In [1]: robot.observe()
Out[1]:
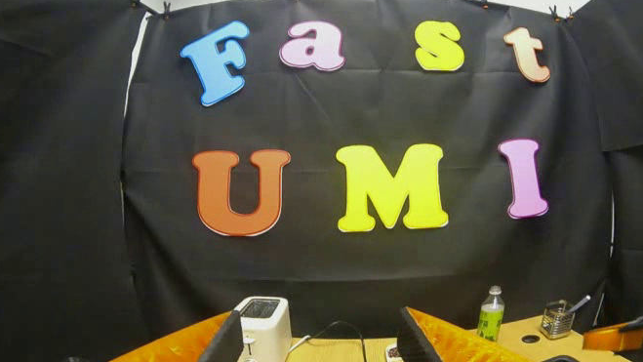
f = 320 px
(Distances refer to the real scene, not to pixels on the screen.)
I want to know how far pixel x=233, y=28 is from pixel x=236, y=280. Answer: 40.2 in
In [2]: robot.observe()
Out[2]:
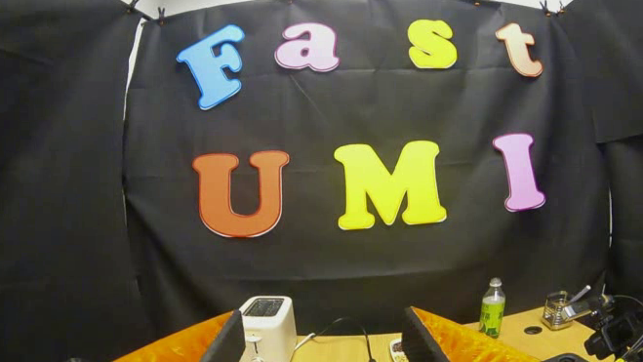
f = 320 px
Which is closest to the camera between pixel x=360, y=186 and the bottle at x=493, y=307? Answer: the bottle at x=493, y=307
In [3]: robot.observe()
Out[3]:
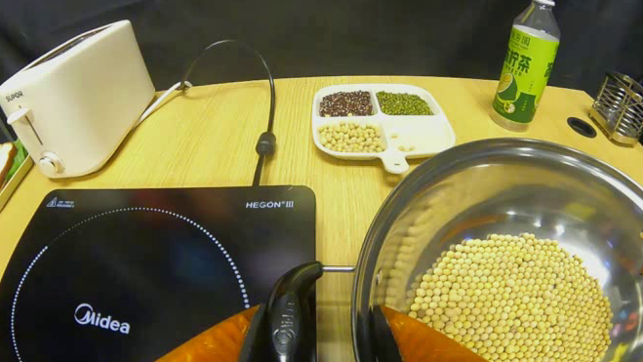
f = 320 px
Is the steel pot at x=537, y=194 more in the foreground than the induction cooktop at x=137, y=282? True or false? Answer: false
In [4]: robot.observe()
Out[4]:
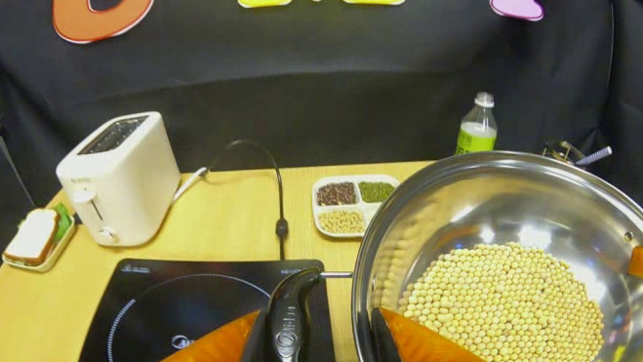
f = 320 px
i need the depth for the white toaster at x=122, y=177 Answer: 13.9 in
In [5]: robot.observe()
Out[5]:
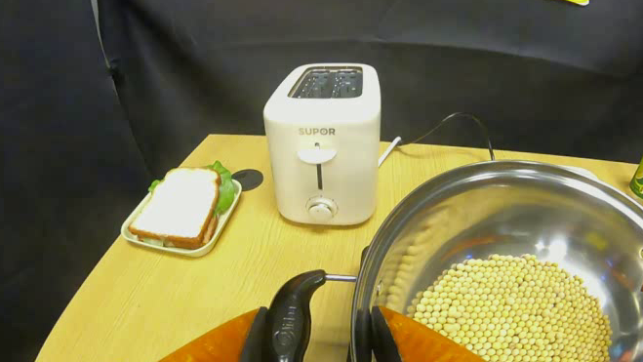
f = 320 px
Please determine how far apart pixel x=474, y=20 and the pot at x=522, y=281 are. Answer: 20.8 in
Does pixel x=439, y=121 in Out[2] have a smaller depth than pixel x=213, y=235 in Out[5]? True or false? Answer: false
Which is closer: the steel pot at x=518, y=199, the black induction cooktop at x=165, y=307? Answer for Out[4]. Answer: the steel pot
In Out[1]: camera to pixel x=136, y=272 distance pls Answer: 35.5 in
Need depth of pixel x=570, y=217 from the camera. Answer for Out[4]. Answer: 8.0 in
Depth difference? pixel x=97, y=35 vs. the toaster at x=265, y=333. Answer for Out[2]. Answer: 9.2 in
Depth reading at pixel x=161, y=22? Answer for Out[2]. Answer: 41.2 in
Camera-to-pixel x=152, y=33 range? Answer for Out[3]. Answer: 17.8 in
